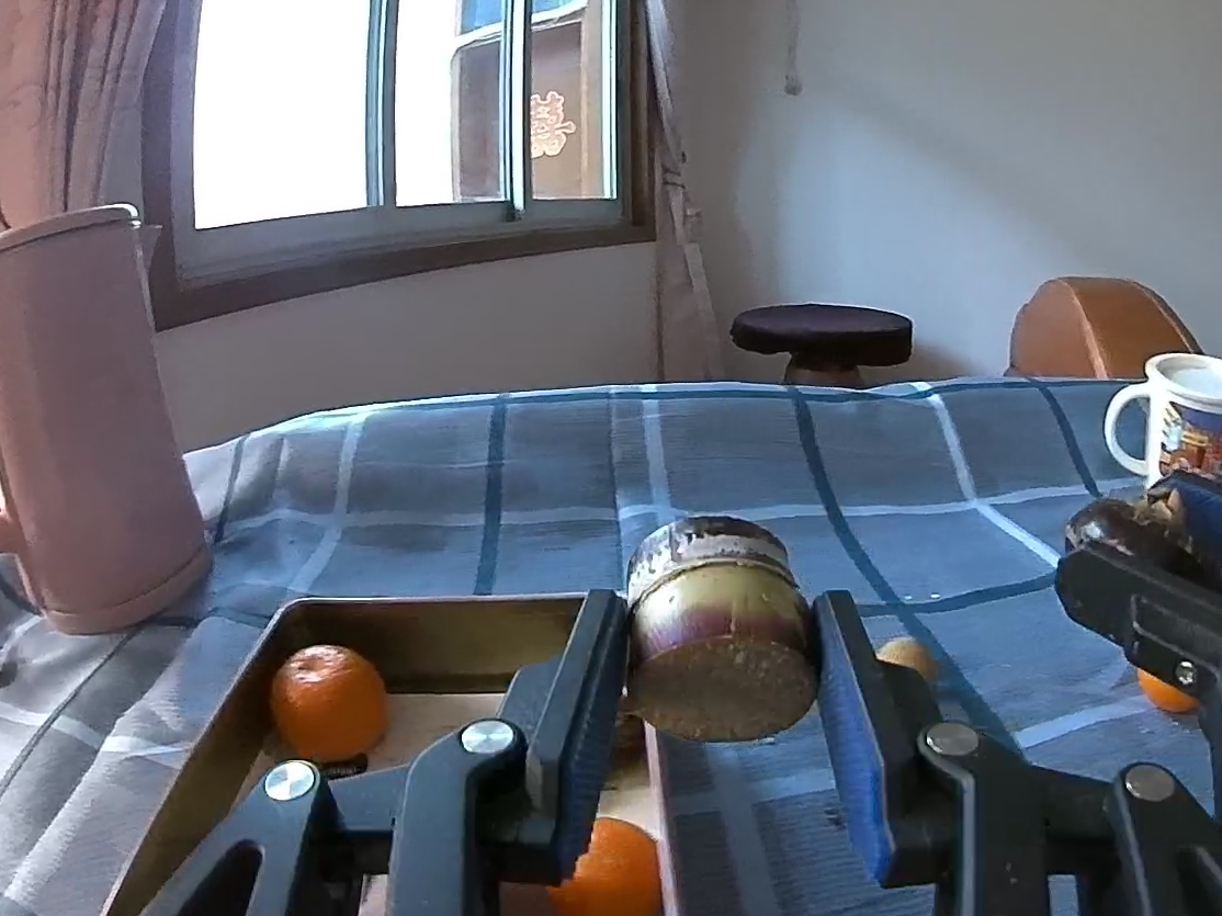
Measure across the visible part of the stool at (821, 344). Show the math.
Actual span: about 58.9 cm
Edge pixels: (732, 340), (911, 349)
Span in the image = sqrt((911 - 732)^2 + (349 - 340)^2) = 179 px
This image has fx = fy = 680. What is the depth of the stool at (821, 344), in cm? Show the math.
Distance from the camera = focal length * actual span / span in the image = 680 * 58.9 / 179 = 223.8 cm
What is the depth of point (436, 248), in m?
1.45
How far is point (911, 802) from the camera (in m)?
0.07
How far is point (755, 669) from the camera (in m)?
0.10
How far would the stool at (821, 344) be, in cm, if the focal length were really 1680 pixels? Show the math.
Distance from the camera = focal length * actual span / span in the image = 1680 * 58.9 / 179 = 552.8 cm
